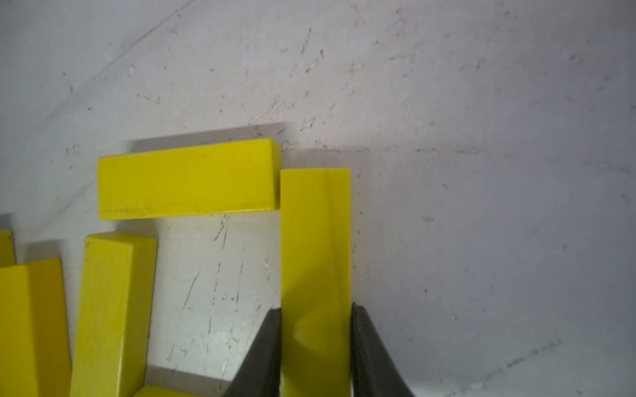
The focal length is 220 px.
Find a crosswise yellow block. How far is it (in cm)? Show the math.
Position in the image: (186, 178)
Edge pixels: (187, 147), (191, 215)
Apparent size = sqrt((191 - 187)^2 + (215 - 147)^2) = 68 px
Physical size: about 2.8 cm
Distance from the camera = focal length * physical size / apparent size = 220 * 2.8 / 68 = 9.1 cm
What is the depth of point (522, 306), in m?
0.089
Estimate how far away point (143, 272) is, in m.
0.111
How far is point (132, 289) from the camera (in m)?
0.107
